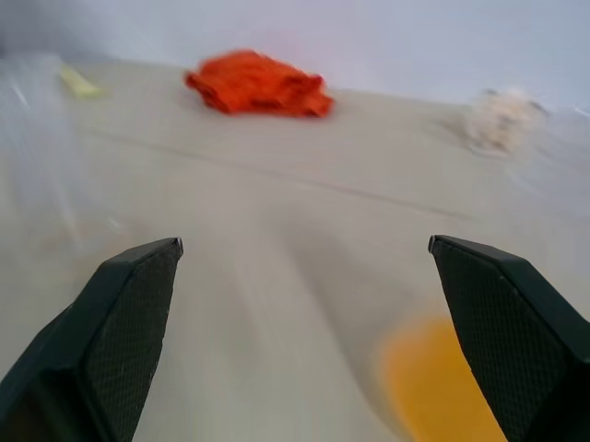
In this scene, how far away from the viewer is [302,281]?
28.9cm

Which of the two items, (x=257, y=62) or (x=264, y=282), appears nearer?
(x=264, y=282)

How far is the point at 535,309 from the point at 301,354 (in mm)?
188

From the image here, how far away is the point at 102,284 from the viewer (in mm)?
68

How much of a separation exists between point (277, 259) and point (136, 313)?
23.9 centimetres

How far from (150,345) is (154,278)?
0.015 metres

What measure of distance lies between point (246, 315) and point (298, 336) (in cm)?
4.0

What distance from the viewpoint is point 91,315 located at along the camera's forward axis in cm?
6.1

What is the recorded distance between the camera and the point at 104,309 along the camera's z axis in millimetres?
62

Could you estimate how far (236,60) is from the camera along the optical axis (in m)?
0.651

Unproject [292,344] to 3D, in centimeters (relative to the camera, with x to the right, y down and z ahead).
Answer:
(0.1, 8.3, 23.9)

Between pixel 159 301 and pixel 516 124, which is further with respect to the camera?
pixel 516 124

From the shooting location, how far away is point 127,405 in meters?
0.067

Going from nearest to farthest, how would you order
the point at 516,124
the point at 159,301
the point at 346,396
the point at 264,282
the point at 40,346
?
the point at 40,346 < the point at 159,301 < the point at 346,396 < the point at 264,282 < the point at 516,124

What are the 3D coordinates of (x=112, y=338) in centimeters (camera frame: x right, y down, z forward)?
(-3.1, 2.0, 6.2)

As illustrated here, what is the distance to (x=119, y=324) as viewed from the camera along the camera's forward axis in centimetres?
6.4

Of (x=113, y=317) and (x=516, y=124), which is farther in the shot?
(x=516, y=124)

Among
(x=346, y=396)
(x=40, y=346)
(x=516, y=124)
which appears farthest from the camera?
(x=516, y=124)

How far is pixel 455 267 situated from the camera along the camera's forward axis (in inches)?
3.55

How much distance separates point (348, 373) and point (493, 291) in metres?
0.169

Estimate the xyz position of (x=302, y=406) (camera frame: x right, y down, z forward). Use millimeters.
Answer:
(7, 105, 204)

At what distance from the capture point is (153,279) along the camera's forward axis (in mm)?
81

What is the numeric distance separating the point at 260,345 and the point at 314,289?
65 millimetres
